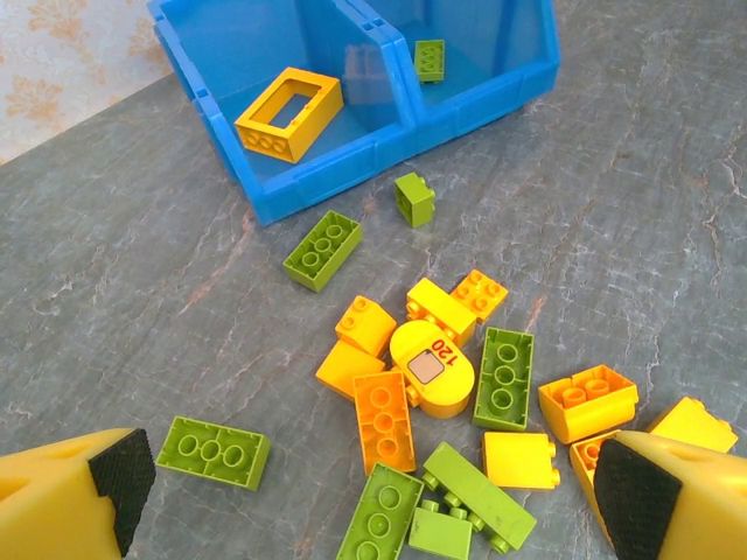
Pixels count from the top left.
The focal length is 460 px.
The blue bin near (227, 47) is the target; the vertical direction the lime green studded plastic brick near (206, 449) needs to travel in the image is up.
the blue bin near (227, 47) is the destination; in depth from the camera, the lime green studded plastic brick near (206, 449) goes farther
